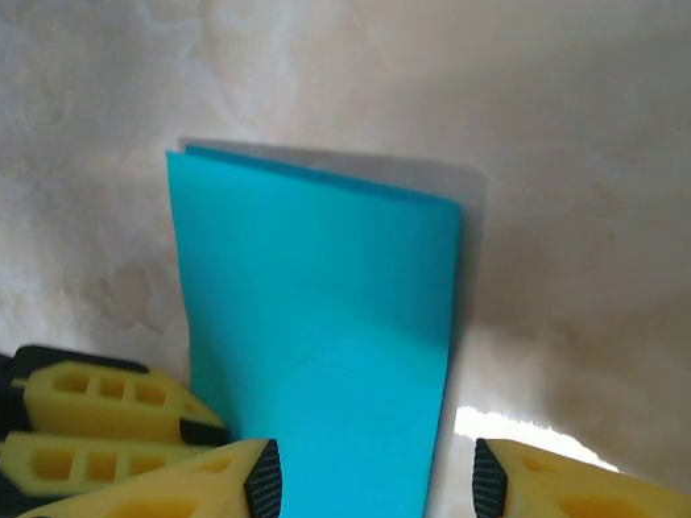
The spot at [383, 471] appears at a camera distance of 12.9 cm.
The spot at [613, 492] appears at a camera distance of 6.7 cm.
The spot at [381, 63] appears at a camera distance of 11.0 cm.
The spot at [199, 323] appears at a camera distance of 17.2 cm.
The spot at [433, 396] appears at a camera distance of 11.5 cm.
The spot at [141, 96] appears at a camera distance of 17.0 cm.
